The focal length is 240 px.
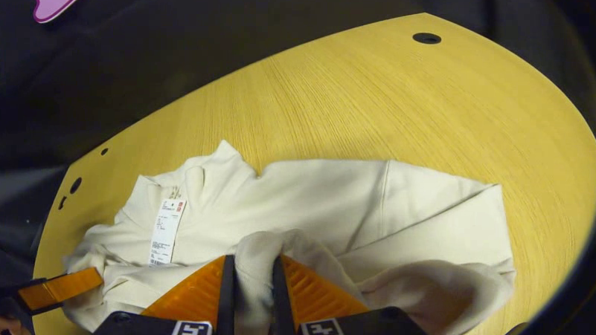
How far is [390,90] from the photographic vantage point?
29.3 centimetres

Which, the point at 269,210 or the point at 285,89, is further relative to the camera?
the point at 285,89

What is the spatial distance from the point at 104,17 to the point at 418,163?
0.49 m

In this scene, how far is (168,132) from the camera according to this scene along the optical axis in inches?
15.96

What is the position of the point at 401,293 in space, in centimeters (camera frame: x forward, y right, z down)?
(12.8, 7.4, 9.3)

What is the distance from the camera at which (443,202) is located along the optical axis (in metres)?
0.16

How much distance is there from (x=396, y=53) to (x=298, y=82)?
0.610 ft

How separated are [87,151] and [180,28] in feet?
1.53

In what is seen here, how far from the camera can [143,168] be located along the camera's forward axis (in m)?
0.36

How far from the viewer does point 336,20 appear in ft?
1.39

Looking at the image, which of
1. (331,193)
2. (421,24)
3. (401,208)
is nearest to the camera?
(401,208)

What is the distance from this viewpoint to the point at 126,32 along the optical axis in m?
0.26

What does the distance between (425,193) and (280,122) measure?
0.702ft

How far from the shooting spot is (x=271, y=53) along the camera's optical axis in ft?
1.49

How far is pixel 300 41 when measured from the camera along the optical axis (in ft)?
1.48

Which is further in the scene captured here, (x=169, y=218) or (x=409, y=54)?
(x=409, y=54)

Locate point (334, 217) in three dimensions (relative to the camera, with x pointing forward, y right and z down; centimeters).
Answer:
(19.9, 3.2, 4.8)

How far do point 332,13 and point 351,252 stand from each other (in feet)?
1.63

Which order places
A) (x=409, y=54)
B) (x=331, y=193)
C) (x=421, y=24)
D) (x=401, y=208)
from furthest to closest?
(x=421, y=24) → (x=409, y=54) → (x=331, y=193) → (x=401, y=208)

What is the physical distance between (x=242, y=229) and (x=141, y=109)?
16.19 inches

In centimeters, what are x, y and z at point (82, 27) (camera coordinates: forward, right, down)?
(19.1, -32.0, -25.5)

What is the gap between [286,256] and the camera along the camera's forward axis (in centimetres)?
13.9
